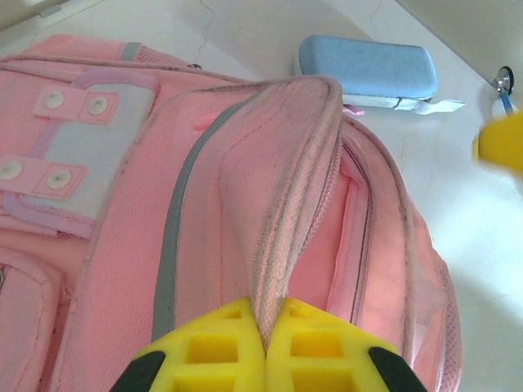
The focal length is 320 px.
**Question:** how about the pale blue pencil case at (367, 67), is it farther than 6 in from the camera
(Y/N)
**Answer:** Y.

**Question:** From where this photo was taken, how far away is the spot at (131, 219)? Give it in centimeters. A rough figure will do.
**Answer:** 19

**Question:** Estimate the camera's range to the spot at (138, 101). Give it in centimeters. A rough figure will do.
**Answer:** 24

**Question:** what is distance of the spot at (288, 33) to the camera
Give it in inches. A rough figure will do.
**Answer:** 16

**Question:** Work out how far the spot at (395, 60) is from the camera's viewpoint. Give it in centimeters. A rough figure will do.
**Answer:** 37

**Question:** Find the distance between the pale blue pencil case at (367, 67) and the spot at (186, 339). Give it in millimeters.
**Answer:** 369

